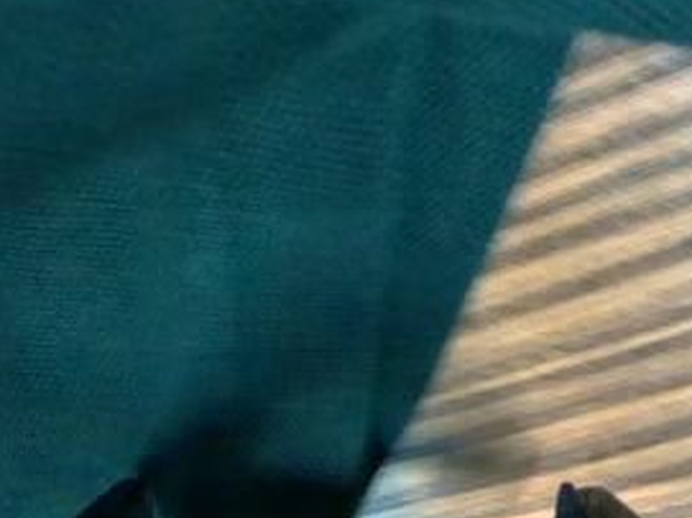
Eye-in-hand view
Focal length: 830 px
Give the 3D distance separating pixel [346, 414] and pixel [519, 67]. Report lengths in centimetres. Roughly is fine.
5 centimetres.
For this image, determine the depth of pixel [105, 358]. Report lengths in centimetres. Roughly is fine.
9 centimetres.
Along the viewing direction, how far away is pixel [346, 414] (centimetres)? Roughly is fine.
10 centimetres.
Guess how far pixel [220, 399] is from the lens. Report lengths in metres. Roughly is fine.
0.10 metres.
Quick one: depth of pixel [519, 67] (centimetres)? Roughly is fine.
7 centimetres.
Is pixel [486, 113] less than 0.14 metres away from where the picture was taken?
Yes.
